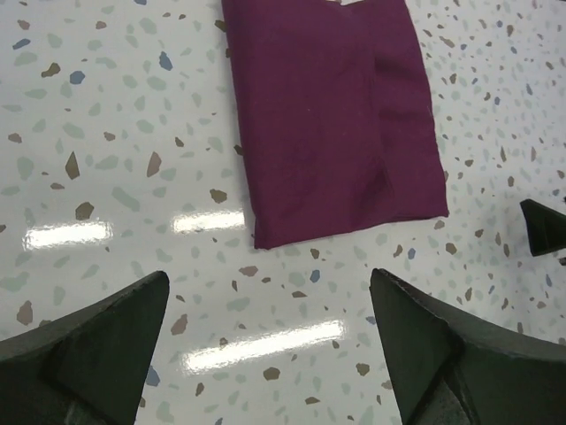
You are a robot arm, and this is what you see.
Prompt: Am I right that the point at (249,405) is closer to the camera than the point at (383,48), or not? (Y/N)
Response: Y

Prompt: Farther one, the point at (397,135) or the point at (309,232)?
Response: the point at (397,135)

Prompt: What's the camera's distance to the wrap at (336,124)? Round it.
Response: 16 inches

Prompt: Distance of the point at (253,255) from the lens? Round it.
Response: 15 inches

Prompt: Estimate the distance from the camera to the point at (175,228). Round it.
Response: 14 inches

